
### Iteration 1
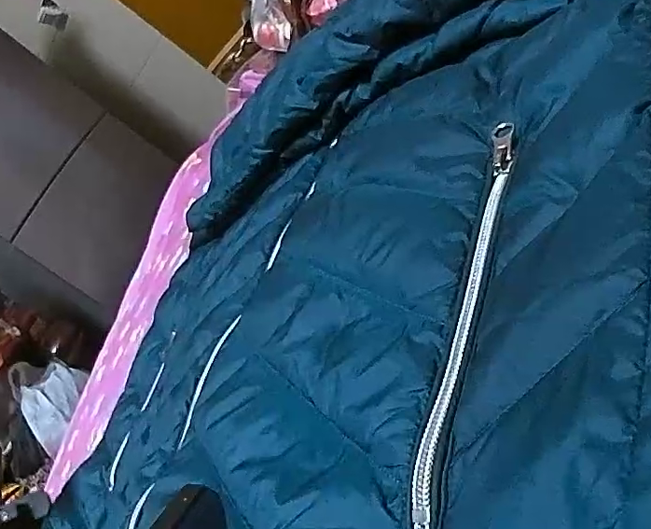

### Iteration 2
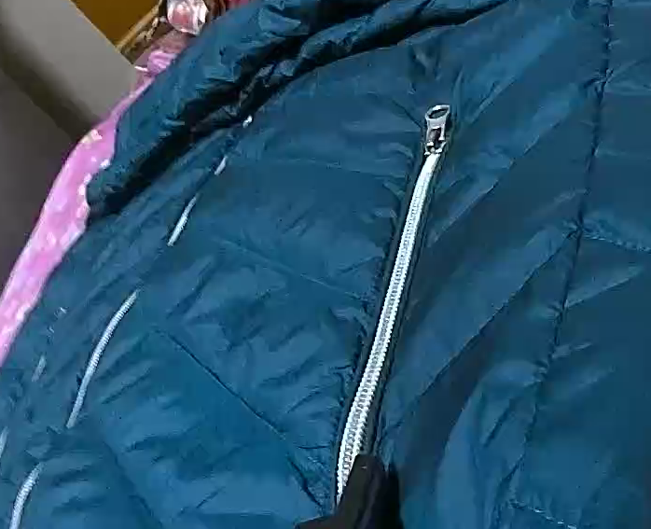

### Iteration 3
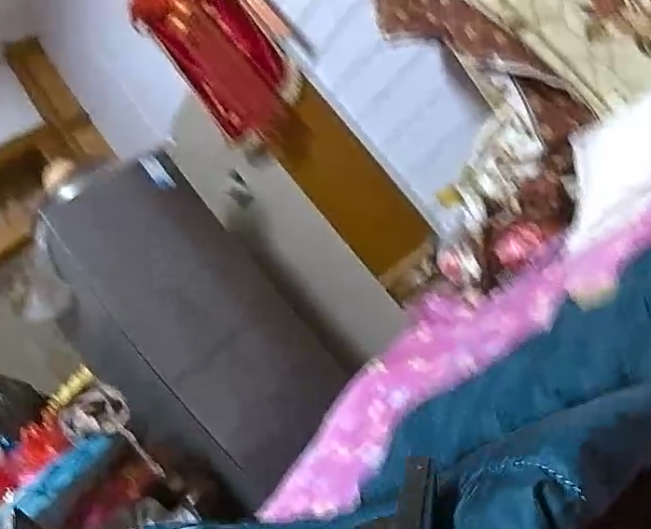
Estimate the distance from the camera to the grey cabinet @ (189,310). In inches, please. Around 69.9in.
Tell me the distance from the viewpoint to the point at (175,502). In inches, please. Estimated at 63.3in.
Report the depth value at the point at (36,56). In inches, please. About 111.7in.
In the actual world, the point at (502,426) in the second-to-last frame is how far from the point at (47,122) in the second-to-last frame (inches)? The distance is about 71.6in.
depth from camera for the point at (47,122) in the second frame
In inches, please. 63.1in or so.
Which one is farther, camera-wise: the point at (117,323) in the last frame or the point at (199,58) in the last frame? Farther: the point at (199,58) in the last frame
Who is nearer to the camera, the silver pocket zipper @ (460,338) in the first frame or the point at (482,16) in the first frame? That would be the silver pocket zipper @ (460,338) in the first frame.
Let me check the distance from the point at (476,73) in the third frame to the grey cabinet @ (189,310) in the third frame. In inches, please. 42.7in
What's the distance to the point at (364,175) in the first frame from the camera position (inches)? 11.7in, roughly.
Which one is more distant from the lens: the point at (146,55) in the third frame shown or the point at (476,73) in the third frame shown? The point at (146,55) in the third frame shown, I'd say.
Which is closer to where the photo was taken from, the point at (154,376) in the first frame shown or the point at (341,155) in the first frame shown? The nearer one is the point at (341,155) in the first frame shown.
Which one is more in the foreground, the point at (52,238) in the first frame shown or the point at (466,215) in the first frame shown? The point at (466,215) in the first frame shown is nearer the lens.
